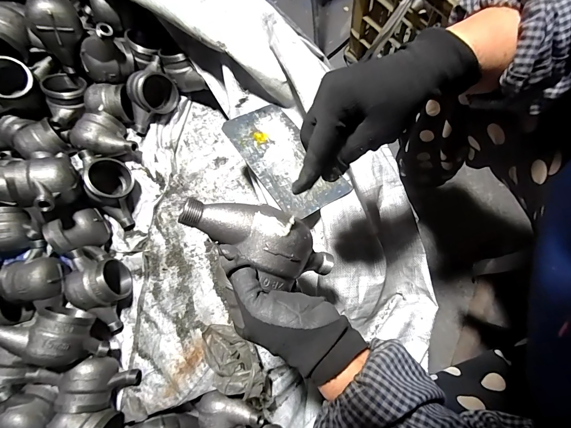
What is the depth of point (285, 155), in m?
0.52
